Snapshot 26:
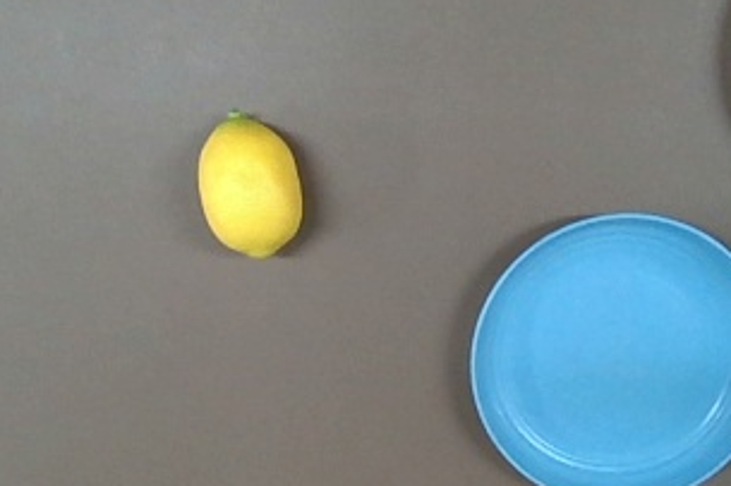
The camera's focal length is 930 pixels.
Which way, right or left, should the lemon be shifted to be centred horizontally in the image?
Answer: right
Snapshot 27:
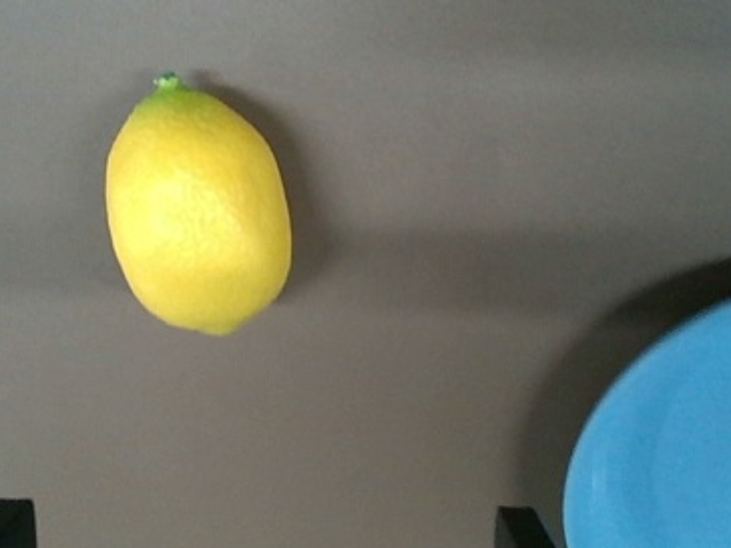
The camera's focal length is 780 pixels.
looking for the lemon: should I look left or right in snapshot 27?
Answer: left
